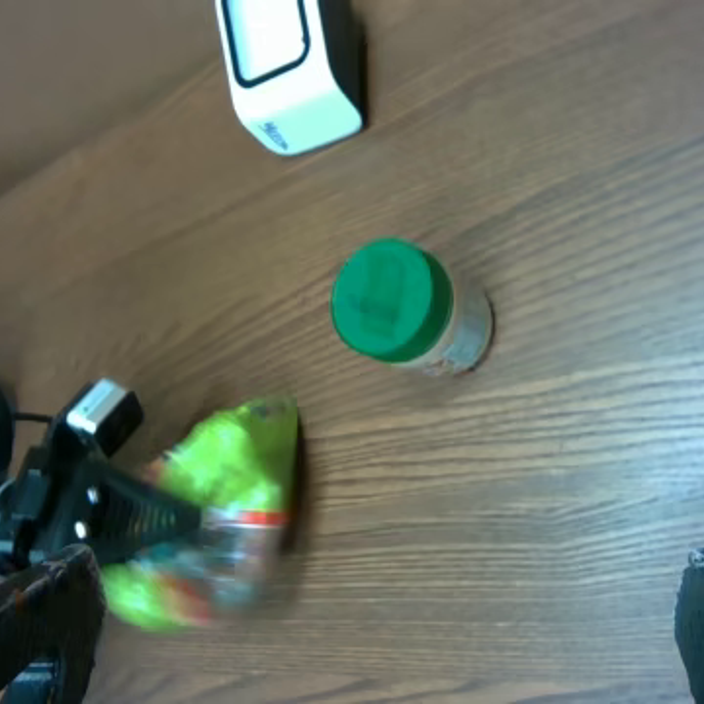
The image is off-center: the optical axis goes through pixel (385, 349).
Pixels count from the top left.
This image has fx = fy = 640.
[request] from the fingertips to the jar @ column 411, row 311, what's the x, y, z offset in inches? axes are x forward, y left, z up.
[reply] 9.3, -0.6, 2.1
